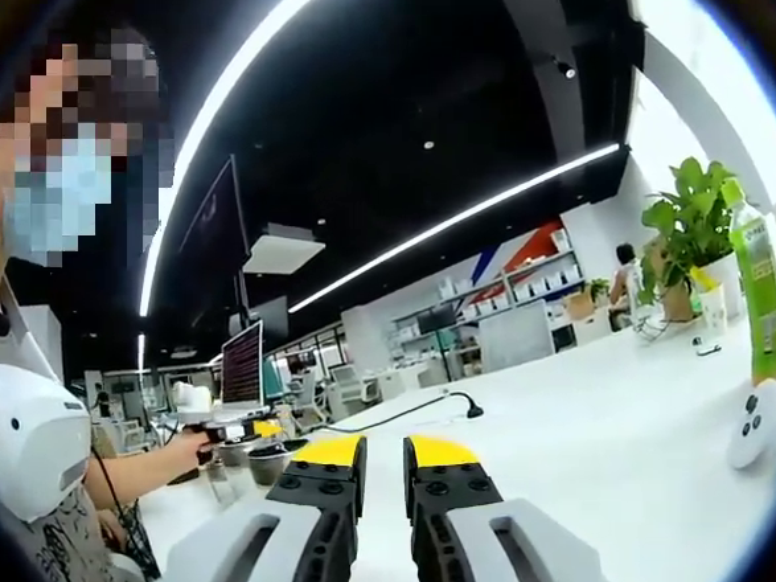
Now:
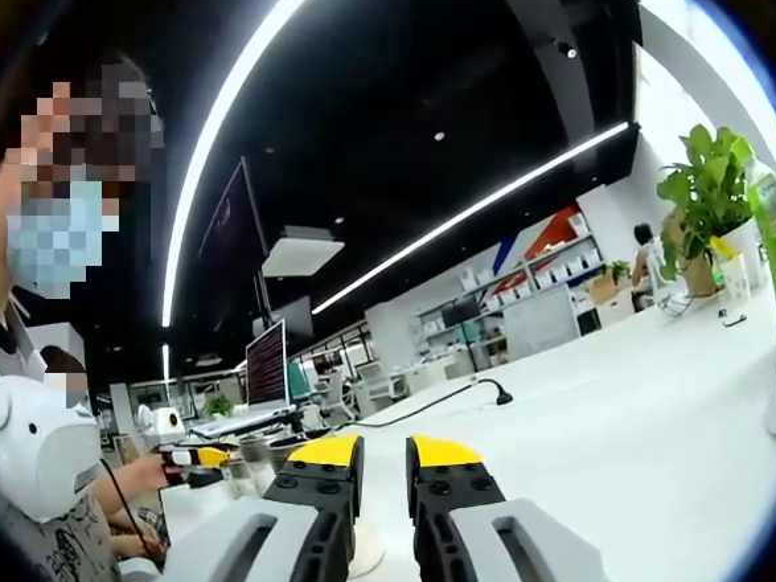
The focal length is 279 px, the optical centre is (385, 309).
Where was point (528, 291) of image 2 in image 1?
[505, 303]
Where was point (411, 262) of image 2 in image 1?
[390, 267]
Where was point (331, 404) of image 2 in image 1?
[303, 404]
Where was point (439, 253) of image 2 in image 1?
[419, 260]
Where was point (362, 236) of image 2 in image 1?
[344, 238]
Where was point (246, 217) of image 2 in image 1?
[231, 214]
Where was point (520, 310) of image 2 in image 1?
[496, 321]
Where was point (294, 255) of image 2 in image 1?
[274, 253]
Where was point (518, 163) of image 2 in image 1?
[505, 176]
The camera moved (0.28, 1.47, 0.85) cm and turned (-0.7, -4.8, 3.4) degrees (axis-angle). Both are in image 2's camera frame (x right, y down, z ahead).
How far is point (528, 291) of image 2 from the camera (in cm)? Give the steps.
Same point in image 1: (505, 303)
Lens distortion: too large to triangulate
Estimated depth ≈ 464.9 cm
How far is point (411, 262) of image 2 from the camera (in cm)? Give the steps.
Same point in image 1: (390, 267)
Lens distortion: small
Corrected for the turn = (390, 267) rotated by (0.7, 4.8, -3.4) degrees = (411, 262)
Parallax in x = 411 − 411 = 0 px, too small to triangulate
Estimated depth ≈ 530.6 cm
